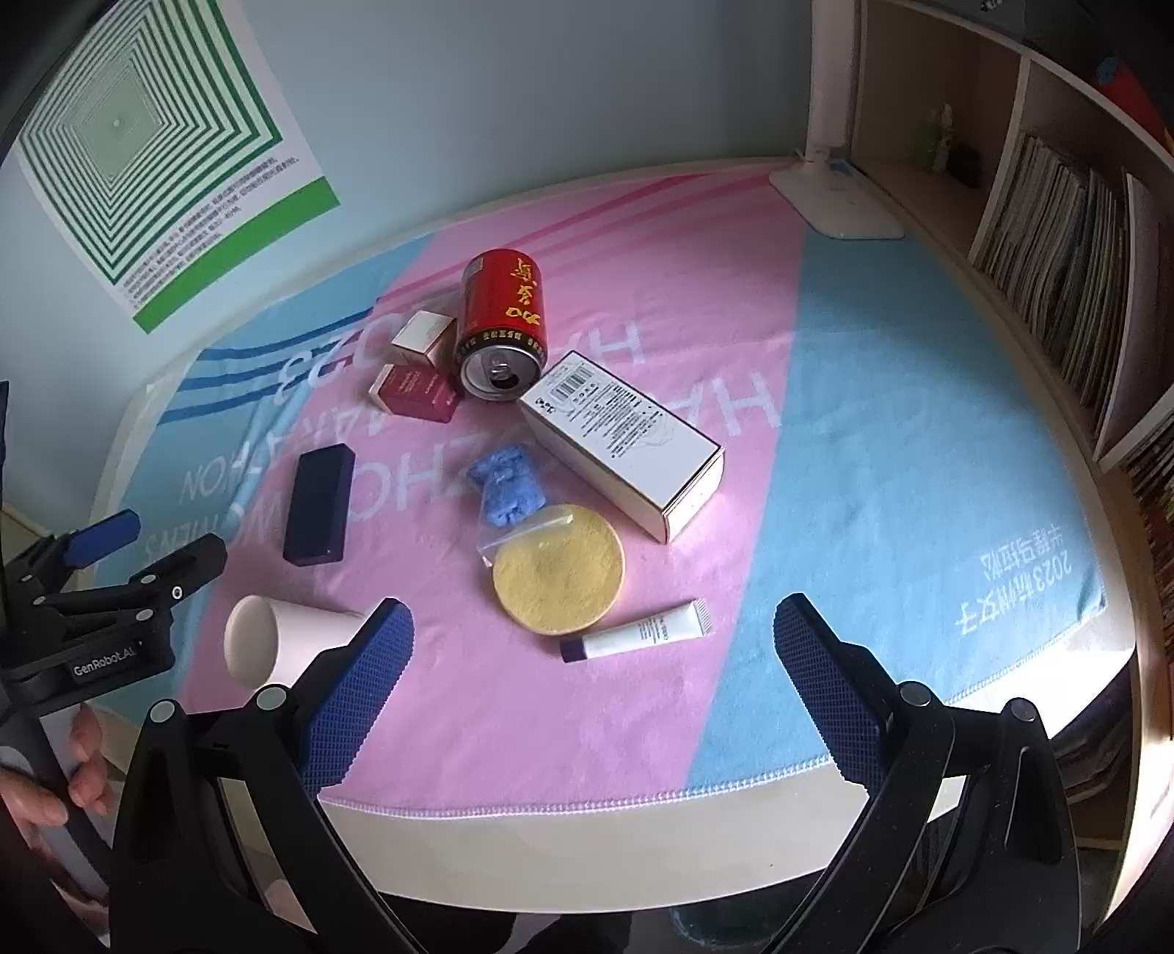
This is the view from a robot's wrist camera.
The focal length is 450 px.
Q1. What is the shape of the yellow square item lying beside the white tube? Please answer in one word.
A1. Round

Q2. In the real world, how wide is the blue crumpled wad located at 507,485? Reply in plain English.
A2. Looks like 3.7 cm.

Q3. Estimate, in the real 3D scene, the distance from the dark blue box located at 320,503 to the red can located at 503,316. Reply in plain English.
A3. Best guess: 18.9 cm.

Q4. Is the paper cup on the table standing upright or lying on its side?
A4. The paper cup is lying on its side.

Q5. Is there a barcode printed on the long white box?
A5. Yes, there is a barcode printed on the long white box.

